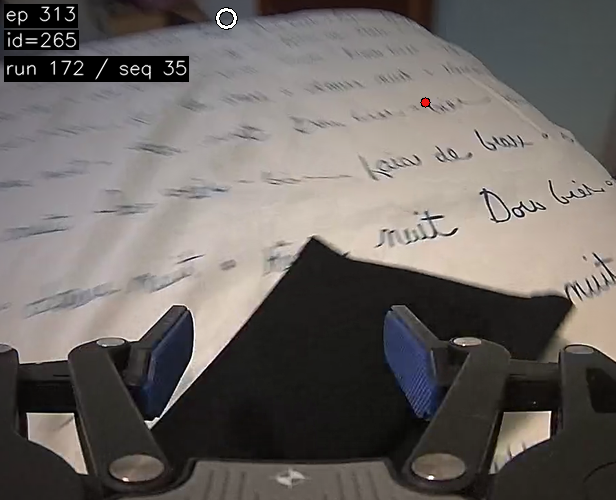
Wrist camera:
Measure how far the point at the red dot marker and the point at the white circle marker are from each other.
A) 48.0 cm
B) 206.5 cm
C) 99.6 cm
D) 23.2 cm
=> B)
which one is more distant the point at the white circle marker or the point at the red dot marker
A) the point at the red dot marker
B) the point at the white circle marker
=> B)
